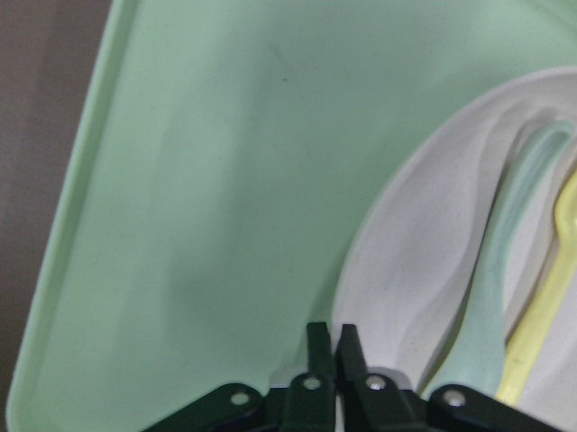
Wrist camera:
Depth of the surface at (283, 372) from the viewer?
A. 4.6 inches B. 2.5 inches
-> A. 4.6 inches
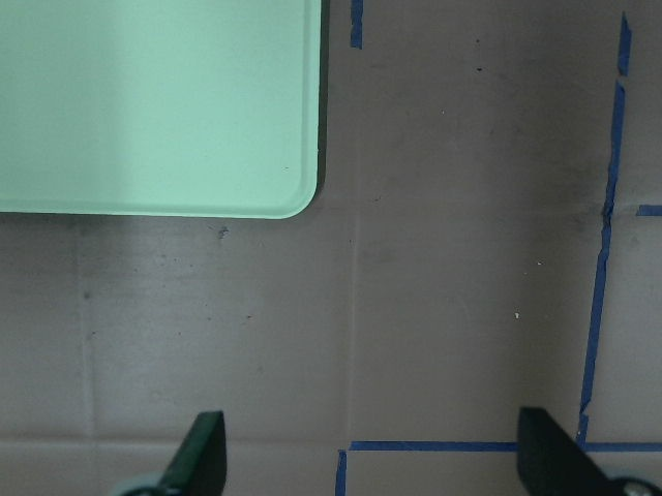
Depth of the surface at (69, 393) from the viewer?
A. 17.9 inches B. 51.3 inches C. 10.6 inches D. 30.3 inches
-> A. 17.9 inches
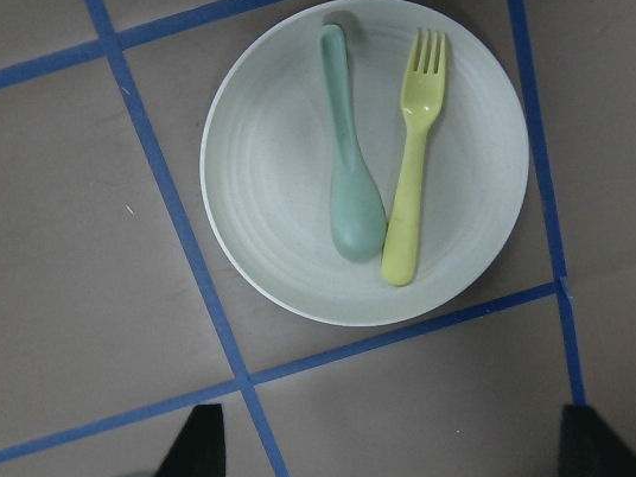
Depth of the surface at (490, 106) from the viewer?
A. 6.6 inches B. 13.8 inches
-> B. 13.8 inches
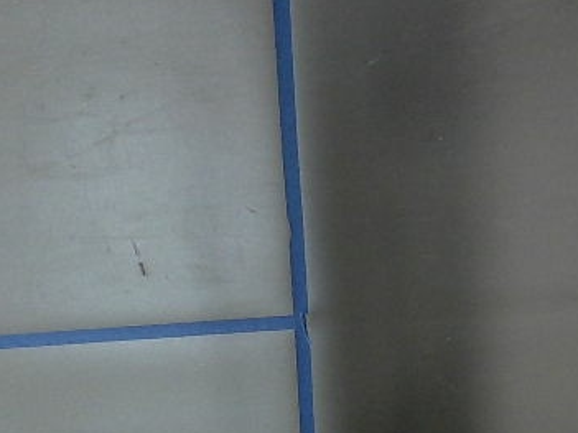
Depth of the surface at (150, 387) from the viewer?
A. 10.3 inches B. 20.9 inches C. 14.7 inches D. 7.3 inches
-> B. 20.9 inches
